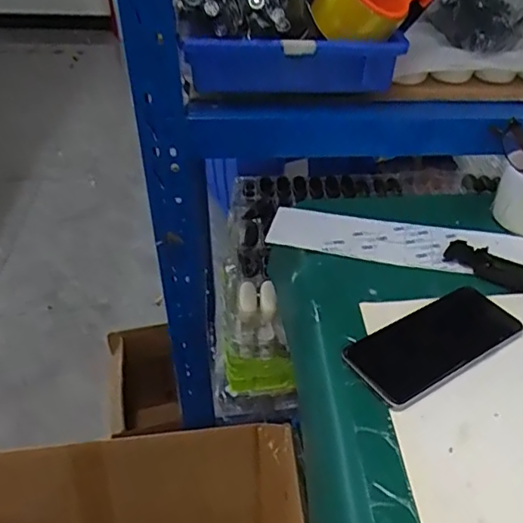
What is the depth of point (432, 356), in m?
0.48
